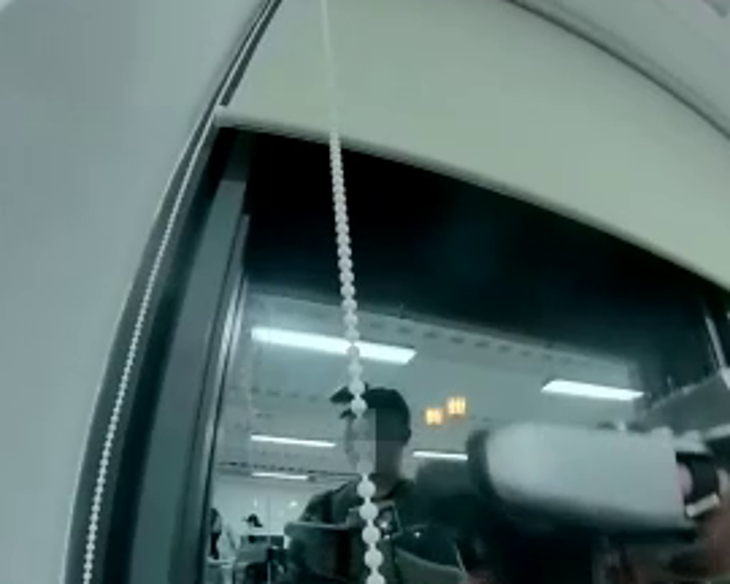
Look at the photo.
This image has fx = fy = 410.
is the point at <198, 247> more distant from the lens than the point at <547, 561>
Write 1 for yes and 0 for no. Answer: 1
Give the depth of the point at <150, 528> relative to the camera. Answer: about 24.6 cm
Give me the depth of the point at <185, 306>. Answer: about 36.2 cm
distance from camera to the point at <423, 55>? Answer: about 63.7 cm
